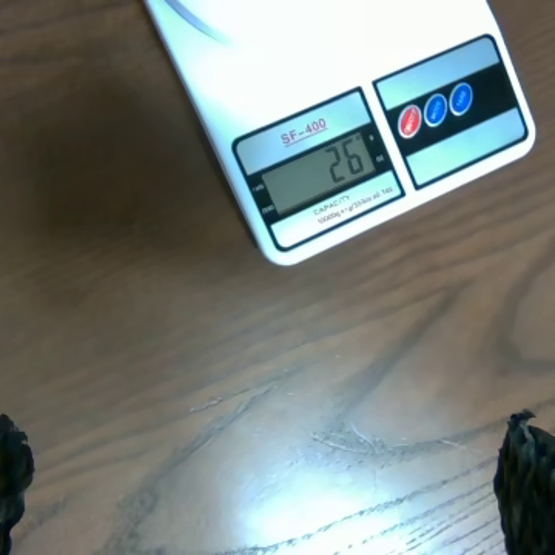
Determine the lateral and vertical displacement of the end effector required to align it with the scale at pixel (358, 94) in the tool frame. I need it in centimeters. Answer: right: 4.3 centimeters / up: 4.6 centimeters
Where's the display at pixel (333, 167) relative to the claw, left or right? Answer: right
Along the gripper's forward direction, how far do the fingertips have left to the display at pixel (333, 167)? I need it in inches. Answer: 6.3 inches
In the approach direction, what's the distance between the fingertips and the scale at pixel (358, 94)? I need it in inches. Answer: 6.9 inches
